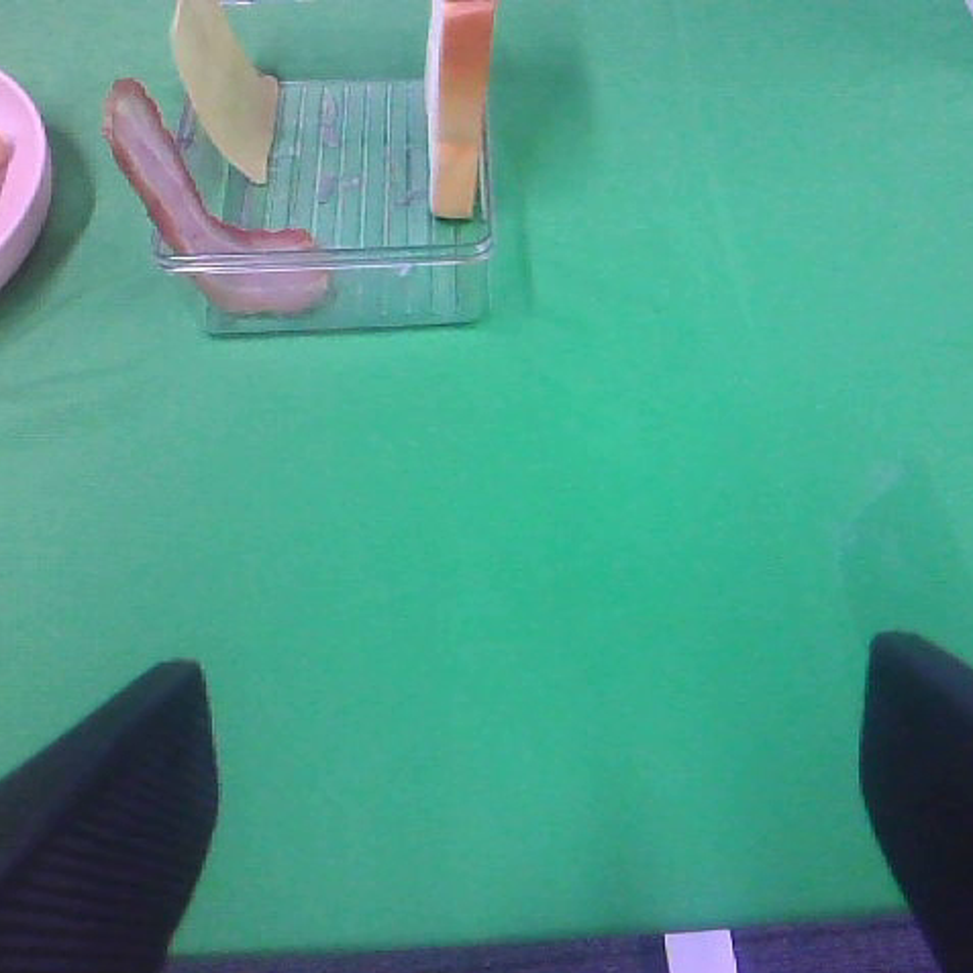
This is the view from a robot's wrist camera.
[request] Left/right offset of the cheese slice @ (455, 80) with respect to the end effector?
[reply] About 0.019 meters to the left, I think.
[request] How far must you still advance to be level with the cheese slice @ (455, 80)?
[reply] 0.332 meters more.
